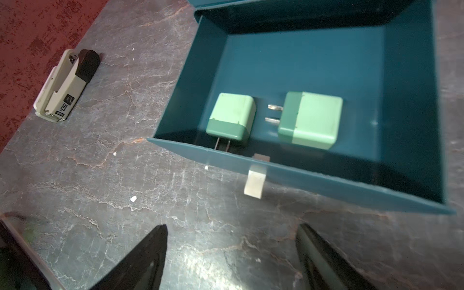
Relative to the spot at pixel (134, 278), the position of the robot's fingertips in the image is higher.
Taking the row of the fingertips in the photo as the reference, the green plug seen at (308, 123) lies above it.
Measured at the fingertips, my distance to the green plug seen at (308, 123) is 10 cm.
